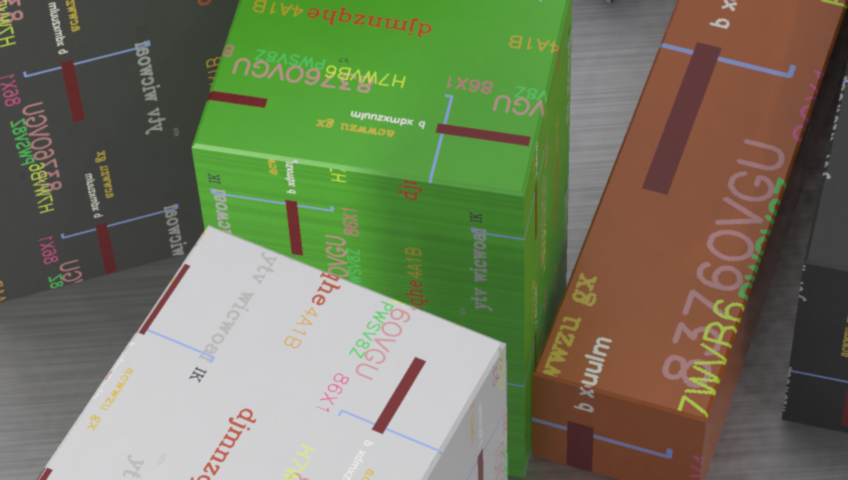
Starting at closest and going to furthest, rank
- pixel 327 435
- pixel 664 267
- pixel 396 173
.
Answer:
pixel 327 435 < pixel 396 173 < pixel 664 267

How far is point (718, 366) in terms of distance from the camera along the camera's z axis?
0.682 m

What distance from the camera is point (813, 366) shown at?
0.695m

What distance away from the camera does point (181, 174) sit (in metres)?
0.728

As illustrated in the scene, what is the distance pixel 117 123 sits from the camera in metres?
0.704

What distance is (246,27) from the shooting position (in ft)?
2.110

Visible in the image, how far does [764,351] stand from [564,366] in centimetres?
7.4

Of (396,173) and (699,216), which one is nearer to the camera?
(396,173)

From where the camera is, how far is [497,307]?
650 millimetres

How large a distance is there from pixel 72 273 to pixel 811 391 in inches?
7.98

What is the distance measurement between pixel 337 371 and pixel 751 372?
8.74 inches

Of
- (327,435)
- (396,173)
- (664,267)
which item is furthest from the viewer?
(664,267)

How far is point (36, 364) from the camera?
2.418 ft

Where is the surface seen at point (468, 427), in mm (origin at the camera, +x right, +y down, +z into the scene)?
(9, 37, 533)

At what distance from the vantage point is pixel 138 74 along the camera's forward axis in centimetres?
69.2

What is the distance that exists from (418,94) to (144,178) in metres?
0.121

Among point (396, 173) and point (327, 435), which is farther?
point (396, 173)

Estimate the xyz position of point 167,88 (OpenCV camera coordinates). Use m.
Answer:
(-0.066, -0.039, 0.699)

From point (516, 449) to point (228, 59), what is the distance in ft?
0.438

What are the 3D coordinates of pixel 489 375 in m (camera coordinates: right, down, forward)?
(0.013, 0.026, 0.533)

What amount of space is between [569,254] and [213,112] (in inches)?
6.16

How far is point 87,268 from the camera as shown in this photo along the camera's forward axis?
748 mm

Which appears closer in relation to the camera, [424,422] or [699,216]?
[424,422]
